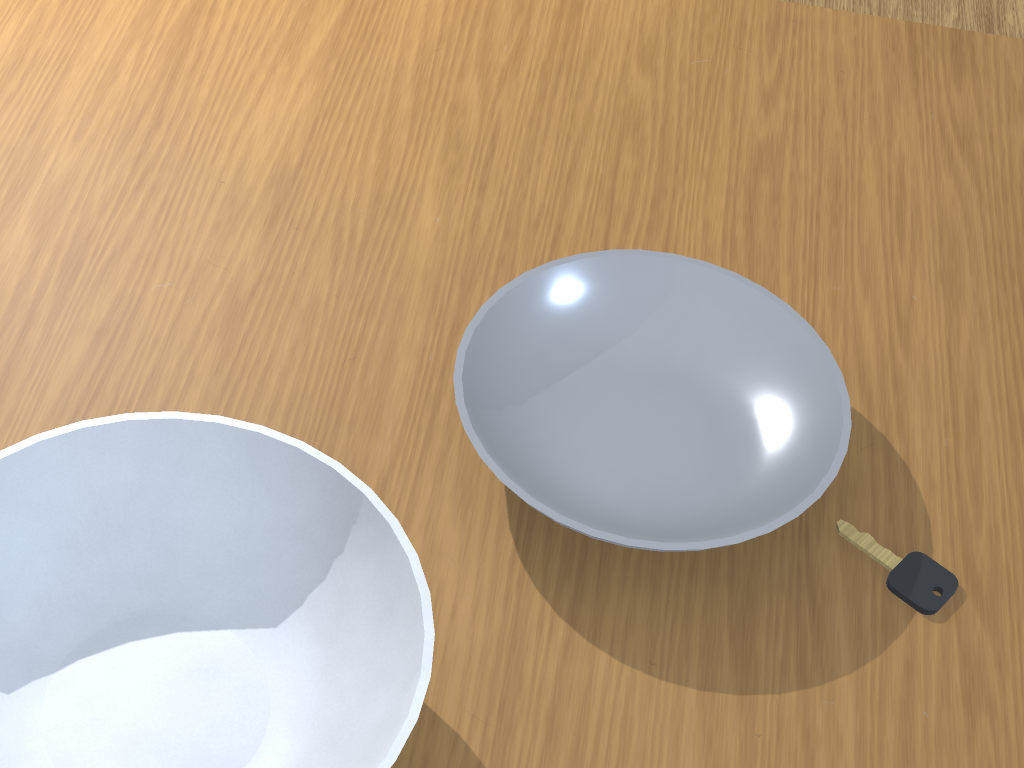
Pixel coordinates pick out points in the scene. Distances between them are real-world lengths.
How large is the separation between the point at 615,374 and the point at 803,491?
91 millimetres

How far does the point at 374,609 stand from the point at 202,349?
0.150 meters

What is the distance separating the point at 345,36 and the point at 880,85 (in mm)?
245

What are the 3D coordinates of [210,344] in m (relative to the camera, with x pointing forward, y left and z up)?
(0.626, 0.113, 0.015)

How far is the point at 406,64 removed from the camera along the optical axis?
0.749m

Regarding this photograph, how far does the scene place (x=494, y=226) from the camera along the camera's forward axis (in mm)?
683

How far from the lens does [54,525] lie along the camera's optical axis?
537mm

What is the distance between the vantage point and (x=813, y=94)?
0.760 meters

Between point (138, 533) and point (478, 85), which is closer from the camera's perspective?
point (138, 533)

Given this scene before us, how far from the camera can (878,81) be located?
2.530 ft

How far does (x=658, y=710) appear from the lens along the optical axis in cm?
53.8

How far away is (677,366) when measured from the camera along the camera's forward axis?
0.634 m

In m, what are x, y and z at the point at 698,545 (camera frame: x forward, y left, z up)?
(0.547, -0.061, -0.053)

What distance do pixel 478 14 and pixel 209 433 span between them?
31.3 cm

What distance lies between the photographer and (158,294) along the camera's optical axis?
0.641 m

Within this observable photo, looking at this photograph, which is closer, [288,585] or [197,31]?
[288,585]
